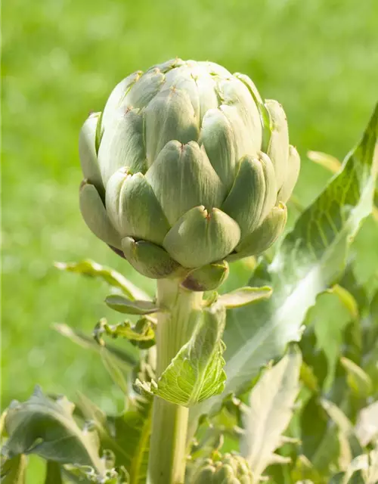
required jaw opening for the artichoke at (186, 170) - 9 centimeters
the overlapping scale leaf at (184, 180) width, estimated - 3 centimeters
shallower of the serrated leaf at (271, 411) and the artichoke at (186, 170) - The artichoke
